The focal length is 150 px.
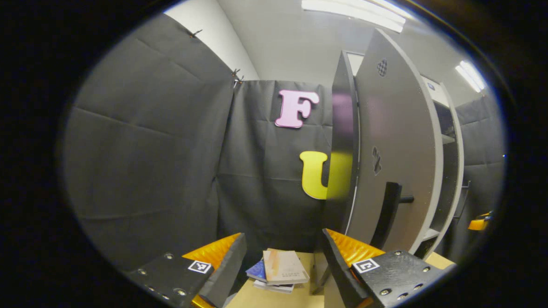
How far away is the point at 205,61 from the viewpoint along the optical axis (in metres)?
0.730

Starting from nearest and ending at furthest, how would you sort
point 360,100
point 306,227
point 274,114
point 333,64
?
point 360,100, point 306,227, point 274,114, point 333,64

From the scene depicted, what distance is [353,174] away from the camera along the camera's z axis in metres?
0.348

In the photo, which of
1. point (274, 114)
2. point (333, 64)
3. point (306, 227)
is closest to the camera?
point (306, 227)

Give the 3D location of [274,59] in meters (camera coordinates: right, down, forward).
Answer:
(-0.013, -1.835, 2.039)

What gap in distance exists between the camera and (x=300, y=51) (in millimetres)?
1725

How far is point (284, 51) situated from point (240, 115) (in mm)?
1726

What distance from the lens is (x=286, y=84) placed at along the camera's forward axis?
110.6 cm

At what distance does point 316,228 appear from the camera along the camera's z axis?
2.701 ft

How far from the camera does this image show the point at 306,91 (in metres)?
1.065

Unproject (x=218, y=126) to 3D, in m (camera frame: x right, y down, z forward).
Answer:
(-0.398, -0.226, 0.996)

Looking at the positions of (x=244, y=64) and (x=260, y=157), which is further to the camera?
(x=244, y=64)

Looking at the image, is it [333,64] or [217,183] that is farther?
[333,64]

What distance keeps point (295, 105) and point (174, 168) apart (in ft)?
3.024

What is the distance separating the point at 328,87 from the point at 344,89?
71.5cm

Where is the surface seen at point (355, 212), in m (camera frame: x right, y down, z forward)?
(0.213, 0.174, 0.319)

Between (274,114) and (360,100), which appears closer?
(360,100)

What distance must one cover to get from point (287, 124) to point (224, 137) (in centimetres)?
46.4

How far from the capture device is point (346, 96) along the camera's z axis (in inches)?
16.70

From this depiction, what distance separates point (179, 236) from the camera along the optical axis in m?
0.561

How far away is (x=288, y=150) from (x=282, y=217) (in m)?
0.499

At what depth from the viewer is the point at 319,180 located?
35.17 inches

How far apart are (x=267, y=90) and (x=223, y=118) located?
436mm
